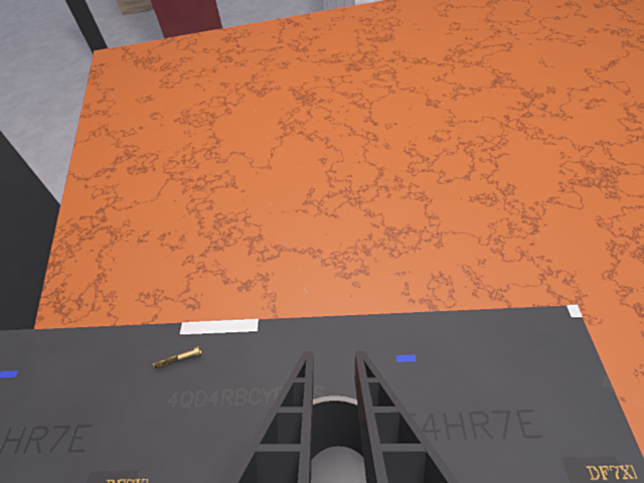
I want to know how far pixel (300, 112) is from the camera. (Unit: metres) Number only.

0.618

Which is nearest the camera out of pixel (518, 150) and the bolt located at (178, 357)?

bolt located at (178, 357)

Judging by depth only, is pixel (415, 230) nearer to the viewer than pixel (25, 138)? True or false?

true

